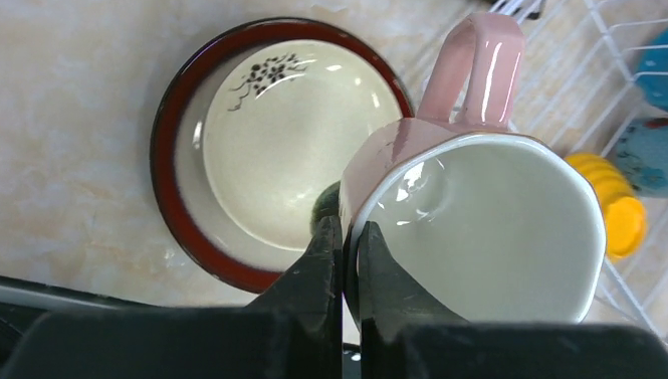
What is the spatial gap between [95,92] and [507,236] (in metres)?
0.268

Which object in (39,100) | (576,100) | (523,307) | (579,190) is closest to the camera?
(579,190)

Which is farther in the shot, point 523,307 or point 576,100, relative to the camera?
point 576,100

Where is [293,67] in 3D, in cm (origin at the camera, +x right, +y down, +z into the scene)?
(-2.9, -8.8, 31.2)

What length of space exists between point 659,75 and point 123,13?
0.480 meters

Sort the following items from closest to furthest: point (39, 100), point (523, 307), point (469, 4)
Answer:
point (523, 307)
point (39, 100)
point (469, 4)

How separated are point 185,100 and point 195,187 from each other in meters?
0.059

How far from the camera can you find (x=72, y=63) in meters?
0.282

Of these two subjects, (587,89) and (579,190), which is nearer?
(579,190)

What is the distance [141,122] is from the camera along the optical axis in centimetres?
30.0

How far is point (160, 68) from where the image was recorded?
30.0 centimetres

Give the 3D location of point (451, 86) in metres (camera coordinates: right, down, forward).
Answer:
(0.041, -0.036, 0.149)

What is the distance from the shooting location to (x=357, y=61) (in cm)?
31.9

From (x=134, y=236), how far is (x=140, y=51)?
127mm

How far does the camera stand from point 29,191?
0.283 meters

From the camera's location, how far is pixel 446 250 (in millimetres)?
179

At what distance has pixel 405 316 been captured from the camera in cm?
7.3

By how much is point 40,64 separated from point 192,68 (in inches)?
3.66

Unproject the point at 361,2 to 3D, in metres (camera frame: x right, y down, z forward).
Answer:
(0.022, -0.150, 0.343)

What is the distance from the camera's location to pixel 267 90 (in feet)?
1.019

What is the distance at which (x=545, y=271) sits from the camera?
0.149 metres

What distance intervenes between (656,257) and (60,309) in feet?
1.999

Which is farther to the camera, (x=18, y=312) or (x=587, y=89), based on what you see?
(x=587, y=89)
